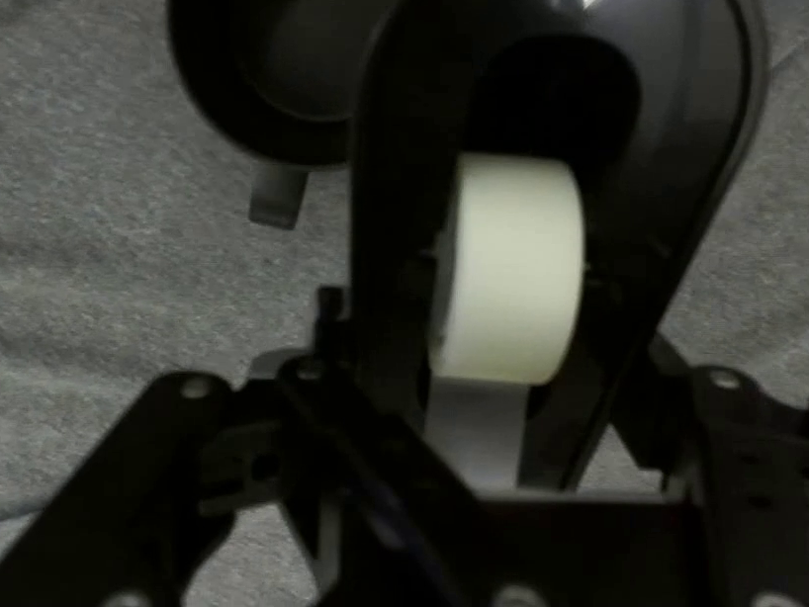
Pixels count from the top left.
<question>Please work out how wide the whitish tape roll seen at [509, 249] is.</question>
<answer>2.7 cm</answer>
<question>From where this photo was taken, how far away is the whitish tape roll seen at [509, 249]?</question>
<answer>13.4 cm</answer>
